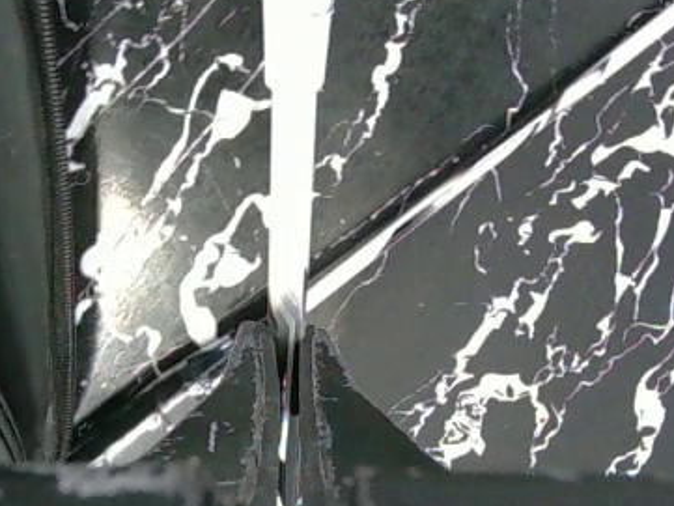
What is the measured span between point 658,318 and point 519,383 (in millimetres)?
71

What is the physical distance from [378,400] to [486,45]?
0.157m

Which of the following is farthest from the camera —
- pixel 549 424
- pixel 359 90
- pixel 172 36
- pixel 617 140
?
pixel 549 424

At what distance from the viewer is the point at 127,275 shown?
0.286 m

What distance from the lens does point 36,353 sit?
275 millimetres

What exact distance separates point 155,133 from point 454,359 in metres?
0.162

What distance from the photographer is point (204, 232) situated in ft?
0.943

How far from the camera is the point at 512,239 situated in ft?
1.040

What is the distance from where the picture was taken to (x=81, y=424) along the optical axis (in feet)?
0.986

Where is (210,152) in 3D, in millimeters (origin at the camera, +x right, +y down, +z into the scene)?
(-49, -39, 278)

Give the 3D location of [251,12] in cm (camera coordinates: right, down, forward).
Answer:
(-3.2, -8.8, 26.6)

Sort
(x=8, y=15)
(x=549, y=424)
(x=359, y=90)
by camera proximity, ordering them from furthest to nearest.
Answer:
(x=549, y=424) → (x=359, y=90) → (x=8, y=15)

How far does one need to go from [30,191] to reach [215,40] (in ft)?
0.285

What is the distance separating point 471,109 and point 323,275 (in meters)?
0.089

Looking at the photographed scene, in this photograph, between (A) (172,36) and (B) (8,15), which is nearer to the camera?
(B) (8,15)

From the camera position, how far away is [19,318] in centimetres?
27.0

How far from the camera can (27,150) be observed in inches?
10.02

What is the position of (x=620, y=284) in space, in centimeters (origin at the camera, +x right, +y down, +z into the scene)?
(12.8, 1.4, 33.5)

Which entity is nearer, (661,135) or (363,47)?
(363,47)

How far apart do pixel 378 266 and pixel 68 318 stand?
0.127 meters

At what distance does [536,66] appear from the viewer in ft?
0.966

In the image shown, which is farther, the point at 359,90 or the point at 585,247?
the point at 585,247

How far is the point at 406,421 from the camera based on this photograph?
0.335 meters
